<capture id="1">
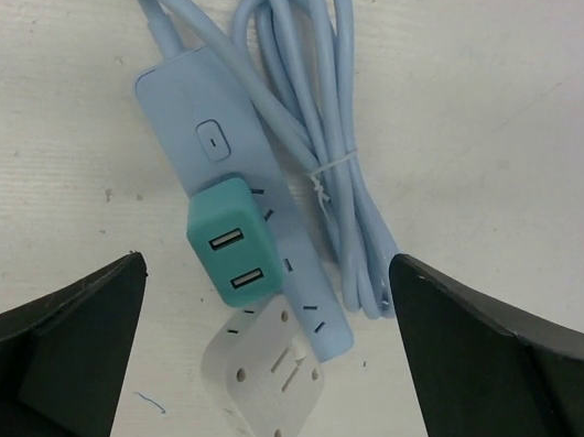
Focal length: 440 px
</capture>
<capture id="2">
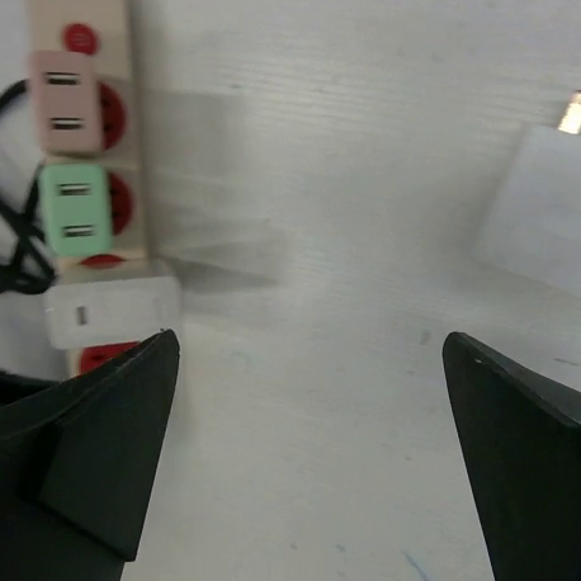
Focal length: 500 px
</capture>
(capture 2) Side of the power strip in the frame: left.
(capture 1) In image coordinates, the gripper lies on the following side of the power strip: right.
